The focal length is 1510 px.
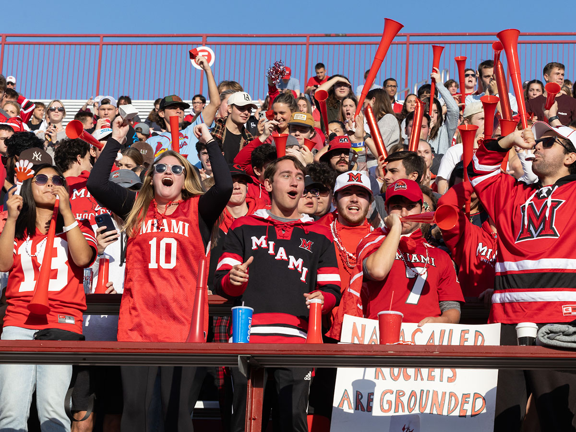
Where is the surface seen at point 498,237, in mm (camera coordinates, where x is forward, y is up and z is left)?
(9375, -132, -1302)

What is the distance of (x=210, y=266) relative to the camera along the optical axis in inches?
440

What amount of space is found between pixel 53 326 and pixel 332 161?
5773 mm

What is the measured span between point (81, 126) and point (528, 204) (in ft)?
10.4

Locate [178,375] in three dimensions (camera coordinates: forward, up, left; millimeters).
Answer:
(8555, -900, 621)

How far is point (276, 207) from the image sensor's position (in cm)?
977

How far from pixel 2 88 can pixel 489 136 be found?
44.2 feet

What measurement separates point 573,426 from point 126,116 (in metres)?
6.03

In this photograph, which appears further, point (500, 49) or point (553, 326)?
point (500, 49)

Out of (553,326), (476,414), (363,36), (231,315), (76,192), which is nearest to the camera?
(553,326)

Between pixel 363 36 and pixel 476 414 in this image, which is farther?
pixel 363 36

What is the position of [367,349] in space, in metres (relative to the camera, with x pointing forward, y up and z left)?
(6.47, -0.57, -0.34)

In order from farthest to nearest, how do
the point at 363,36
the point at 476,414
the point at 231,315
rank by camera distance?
the point at 363,36 > the point at 231,315 > the point at 476,414

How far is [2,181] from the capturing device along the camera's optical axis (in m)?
13.8

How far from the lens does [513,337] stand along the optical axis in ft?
28.9

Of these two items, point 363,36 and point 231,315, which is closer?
point 231,315

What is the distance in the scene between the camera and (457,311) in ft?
31.0

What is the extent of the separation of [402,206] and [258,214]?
3.26 feet

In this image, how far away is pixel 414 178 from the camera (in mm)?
12539

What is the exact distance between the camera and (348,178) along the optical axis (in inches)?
439

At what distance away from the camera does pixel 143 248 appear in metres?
9.23

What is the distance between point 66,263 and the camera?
962cm

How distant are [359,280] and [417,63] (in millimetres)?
22322
